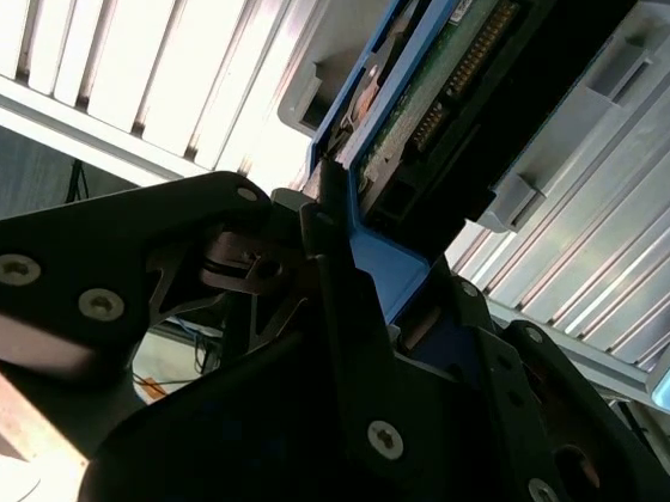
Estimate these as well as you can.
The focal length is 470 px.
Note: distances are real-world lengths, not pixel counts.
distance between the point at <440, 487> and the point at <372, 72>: 17 centimeters.
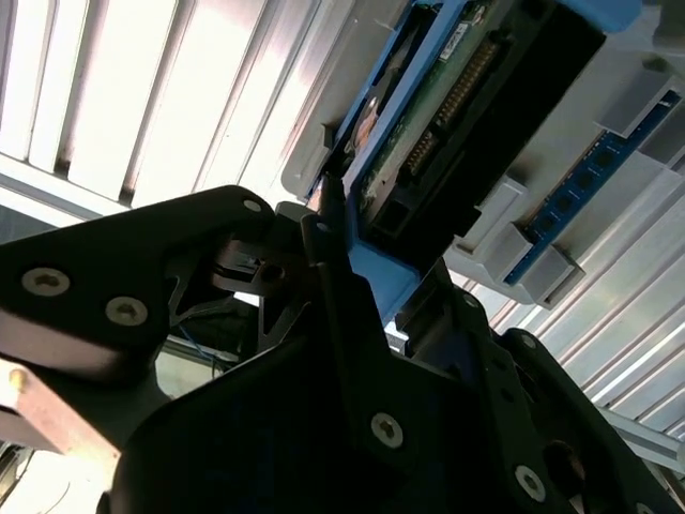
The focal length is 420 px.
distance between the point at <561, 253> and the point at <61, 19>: 32 centimeters.
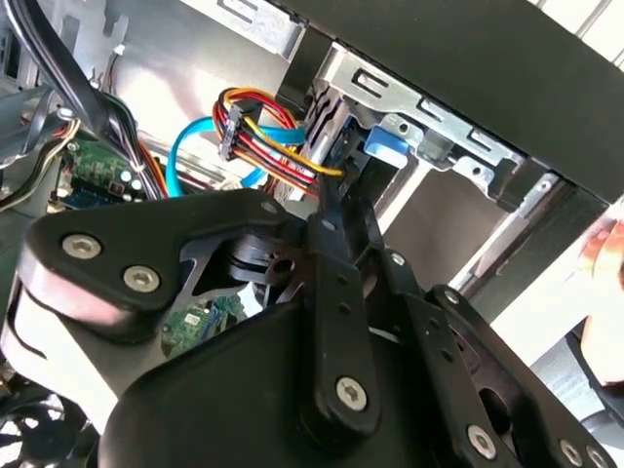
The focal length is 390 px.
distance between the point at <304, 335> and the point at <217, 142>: 25 centimeters.
